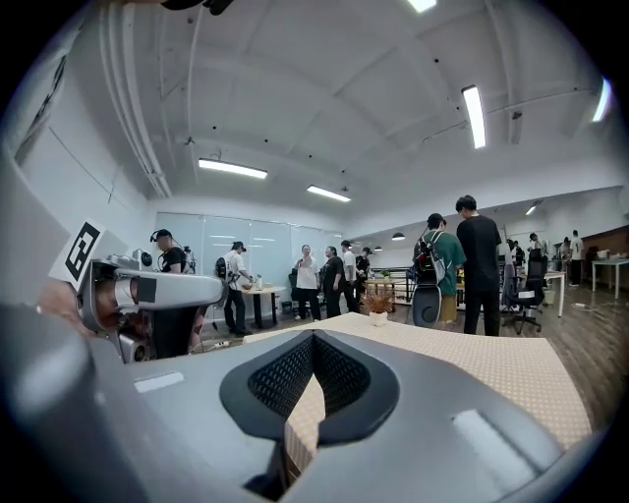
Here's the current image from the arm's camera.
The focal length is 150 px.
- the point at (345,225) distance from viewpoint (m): 4.93
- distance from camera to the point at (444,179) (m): 2.38
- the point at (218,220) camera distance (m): 2.81
